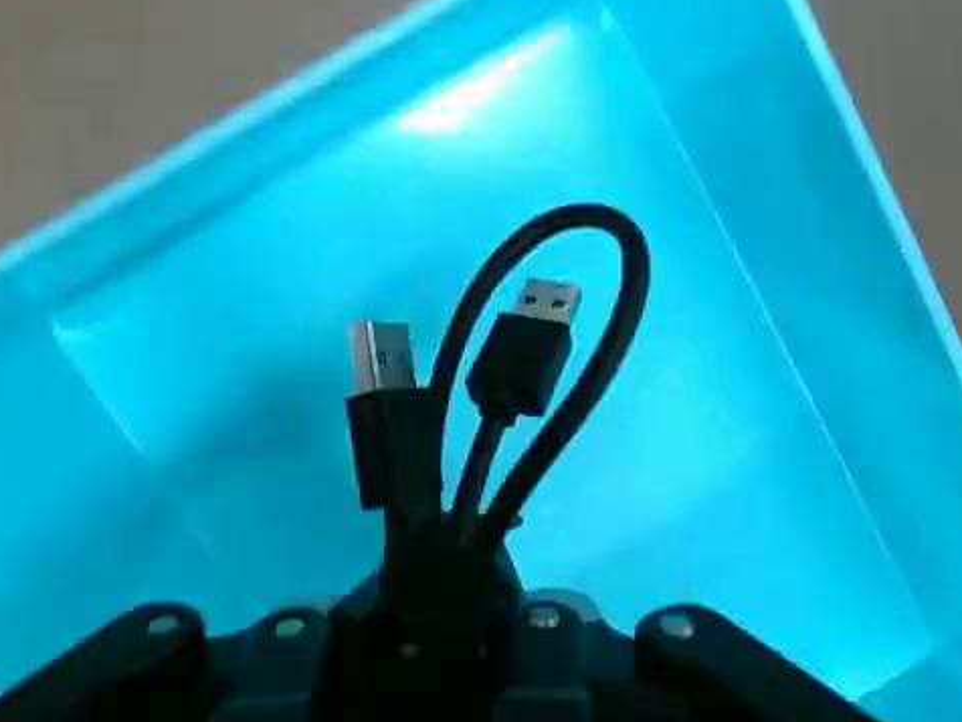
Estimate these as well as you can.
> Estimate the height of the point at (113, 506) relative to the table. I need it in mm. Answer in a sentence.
Its height is 20mm.
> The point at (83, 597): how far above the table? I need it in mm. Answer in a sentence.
It's 51mm up.
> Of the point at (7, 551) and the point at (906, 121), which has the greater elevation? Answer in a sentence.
The point at (7, 551) is higher.
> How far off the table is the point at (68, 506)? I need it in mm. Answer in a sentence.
It's 35mm up.
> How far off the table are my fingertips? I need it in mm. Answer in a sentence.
I'd estimate 121mm.
